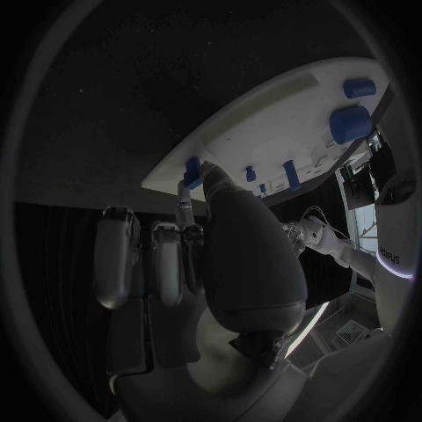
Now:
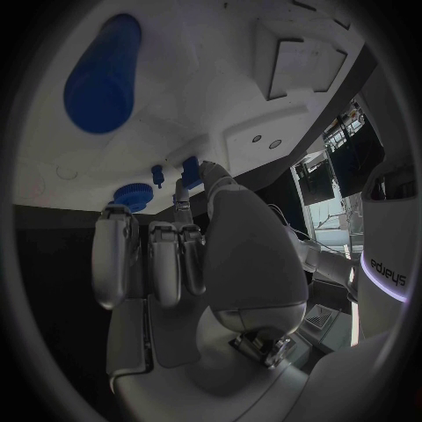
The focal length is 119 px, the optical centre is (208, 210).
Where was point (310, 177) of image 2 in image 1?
[354, 180]
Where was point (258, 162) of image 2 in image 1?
[308, 178]
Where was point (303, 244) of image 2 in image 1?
[340, 242]
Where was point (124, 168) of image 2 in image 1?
[252, 184]
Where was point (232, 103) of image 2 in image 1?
[301, 163]
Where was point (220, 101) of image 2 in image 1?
[297, 164]
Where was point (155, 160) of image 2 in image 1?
[265, 181]
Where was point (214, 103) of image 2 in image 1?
[295, 165]
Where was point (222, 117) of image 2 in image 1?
[296, 167]
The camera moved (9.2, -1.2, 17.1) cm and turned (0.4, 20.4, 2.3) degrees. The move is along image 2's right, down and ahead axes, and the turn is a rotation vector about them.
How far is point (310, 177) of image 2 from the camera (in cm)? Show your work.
Match in image 1: (354, 180)
Lens distortion: too large to triangulate
Estimated depth ≈ 115.2 cm
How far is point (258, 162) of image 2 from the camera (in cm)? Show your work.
Match in image 1: (308, 178)
Lens distortion: too large to triangulate
Estimated depth ≈ 21.9 cm
